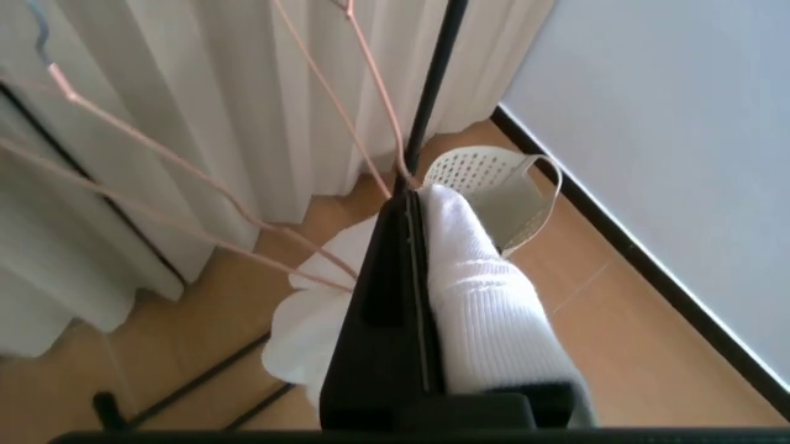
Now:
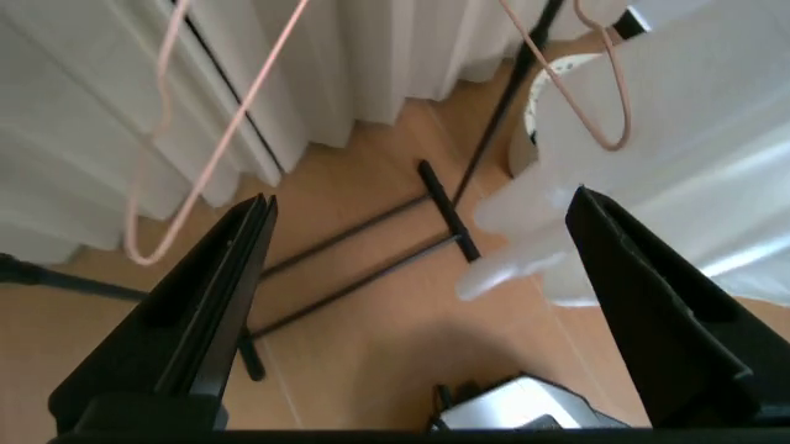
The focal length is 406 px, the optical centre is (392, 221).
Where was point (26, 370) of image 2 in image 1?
out of view
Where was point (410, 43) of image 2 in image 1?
[309, 148]
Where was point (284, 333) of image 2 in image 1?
out of view
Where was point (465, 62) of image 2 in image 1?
[364, 158]
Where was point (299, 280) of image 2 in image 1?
[210, 401]
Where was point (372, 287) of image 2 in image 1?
[293, 396]
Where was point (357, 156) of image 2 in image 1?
[267, 256]
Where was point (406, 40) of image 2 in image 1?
[304, 145]
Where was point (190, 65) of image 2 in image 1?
[69, 193]
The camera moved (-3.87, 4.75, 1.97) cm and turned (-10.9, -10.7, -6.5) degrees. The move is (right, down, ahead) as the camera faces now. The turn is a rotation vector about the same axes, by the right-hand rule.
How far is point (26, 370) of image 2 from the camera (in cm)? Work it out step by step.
In image 1: out of view, so can't triangulate
Estimated depth ≈ 121.8 cm
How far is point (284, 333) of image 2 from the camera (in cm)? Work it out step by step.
In image 1: out of view, so can't triangulate
Estimated depth ≈ 124.4 cm
